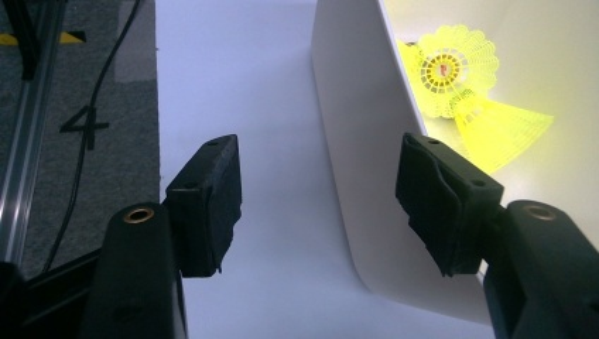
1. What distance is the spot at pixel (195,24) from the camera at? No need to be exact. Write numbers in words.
twenty-nine centimetres
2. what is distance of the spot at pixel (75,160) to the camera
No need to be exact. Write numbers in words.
eighty-seven centimetres
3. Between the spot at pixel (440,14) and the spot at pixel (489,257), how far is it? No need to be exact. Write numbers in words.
twenty-nine centimetres
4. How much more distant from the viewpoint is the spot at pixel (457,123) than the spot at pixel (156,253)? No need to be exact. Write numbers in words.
twenty centimetres
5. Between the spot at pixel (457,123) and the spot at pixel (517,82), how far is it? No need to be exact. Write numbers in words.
six centimetres
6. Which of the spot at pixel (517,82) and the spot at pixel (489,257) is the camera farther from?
the spot at pixel (517,82)
